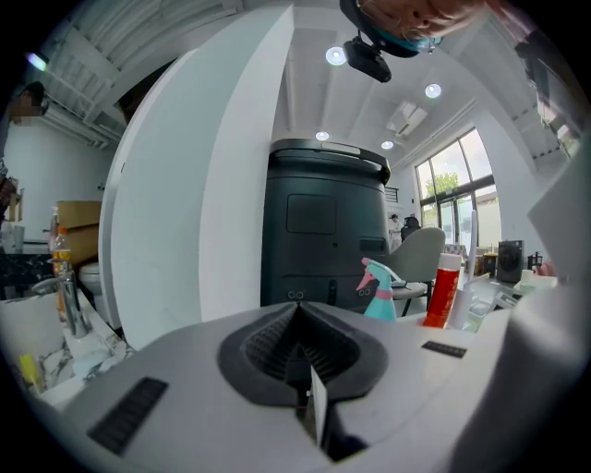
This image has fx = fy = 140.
**How far is point 381,272 from where the picture was taken?**
The depth is 229 mm.

**Camera distance of point 202,149?**
That's 119 mm.

**What's the depth of point 301,115 in this frame?**
Estimated at 4124 mm.

**What's the length of the vector from point 202,149 to point 381,272?**
Just about 323 mm.

**Work out whether point 410,158 or point 272,260 is the more distant one.**
point 410,158

**From where this photo was taken, how far away is point 414,212?**
4709 mm or so.

